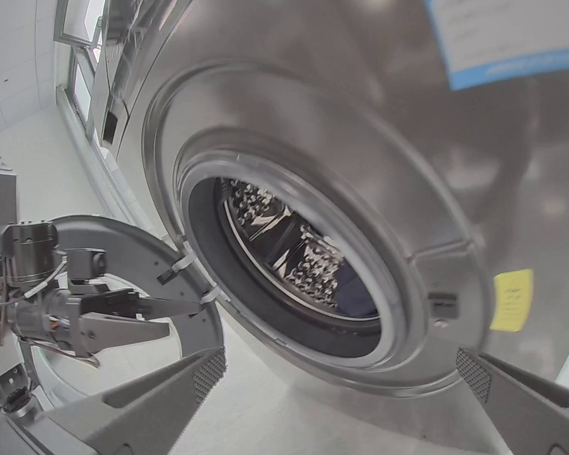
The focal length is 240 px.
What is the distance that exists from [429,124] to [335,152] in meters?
0.053

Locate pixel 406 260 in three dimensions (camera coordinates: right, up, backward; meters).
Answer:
(0.075, -0.021, -0.139)

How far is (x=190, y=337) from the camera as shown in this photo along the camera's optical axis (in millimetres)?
418

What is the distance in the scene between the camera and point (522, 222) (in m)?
0.075

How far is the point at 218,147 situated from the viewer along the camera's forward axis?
19.4cm

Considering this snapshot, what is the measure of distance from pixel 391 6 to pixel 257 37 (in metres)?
0.070

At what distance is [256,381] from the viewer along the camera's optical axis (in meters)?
0.741

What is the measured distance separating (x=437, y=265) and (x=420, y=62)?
10.8 centimetres

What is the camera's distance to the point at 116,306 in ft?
0.804

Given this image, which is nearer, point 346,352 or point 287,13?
point 287,13

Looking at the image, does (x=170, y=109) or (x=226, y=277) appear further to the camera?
(x=226, y=277)

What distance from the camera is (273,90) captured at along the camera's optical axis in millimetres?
125

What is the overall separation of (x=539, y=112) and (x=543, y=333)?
0.133 m

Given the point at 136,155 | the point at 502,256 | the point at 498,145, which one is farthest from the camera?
the point at 136,155

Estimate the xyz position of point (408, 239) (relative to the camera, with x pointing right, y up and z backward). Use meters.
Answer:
(0.071, -0.007, -0.129)

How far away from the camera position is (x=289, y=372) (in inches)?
19.70

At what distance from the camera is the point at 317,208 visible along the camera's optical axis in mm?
161

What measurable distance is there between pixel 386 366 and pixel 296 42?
291 mm

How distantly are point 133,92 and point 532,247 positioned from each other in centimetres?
33.2

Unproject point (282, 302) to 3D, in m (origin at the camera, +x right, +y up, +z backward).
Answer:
(-0.005, -0.135, -0.437)

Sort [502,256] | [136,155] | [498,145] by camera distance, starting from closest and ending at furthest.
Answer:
[498,145], [502,256], [136,155]

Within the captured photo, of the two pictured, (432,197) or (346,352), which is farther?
(346,352)

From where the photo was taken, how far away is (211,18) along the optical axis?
0.379 ft
